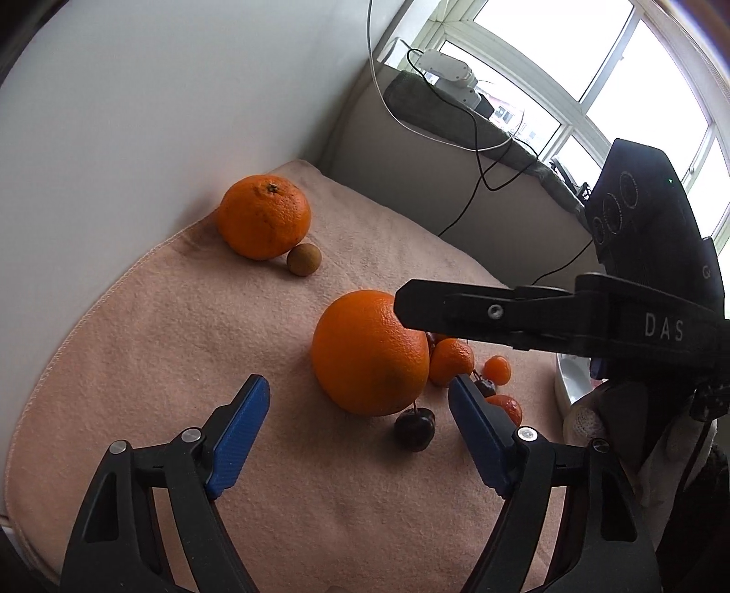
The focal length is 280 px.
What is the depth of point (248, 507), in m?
0.10
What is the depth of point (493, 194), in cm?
43.5
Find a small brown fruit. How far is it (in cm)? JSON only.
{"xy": [305, 258], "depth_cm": 20.5}
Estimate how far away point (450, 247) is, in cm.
37.2
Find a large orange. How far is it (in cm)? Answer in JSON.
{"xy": [371, 363], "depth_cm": 12.7}
